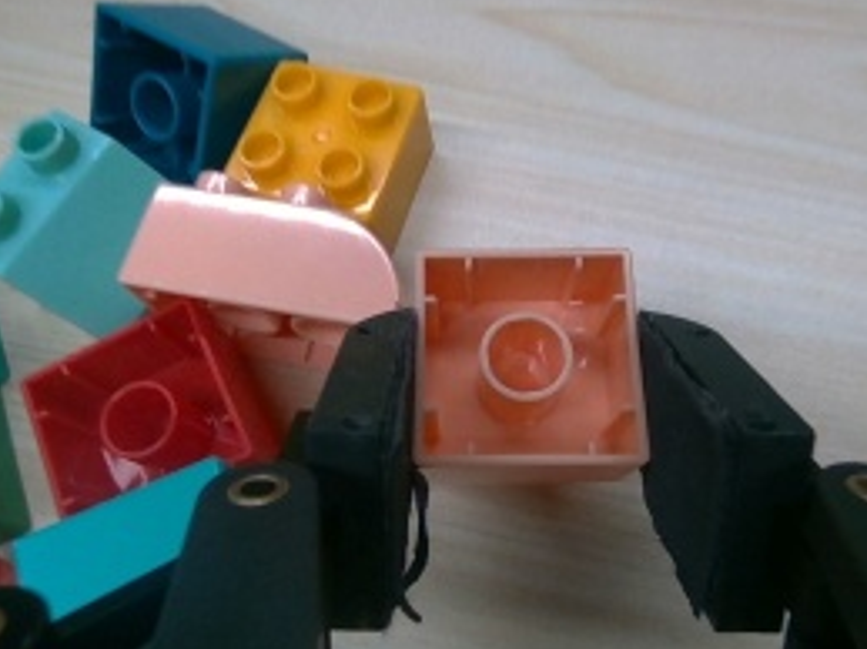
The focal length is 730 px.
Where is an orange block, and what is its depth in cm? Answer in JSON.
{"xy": [333, 138], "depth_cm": 13.9}
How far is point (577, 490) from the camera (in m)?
0.130
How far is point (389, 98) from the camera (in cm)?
13.7
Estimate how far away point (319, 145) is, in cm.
13.8
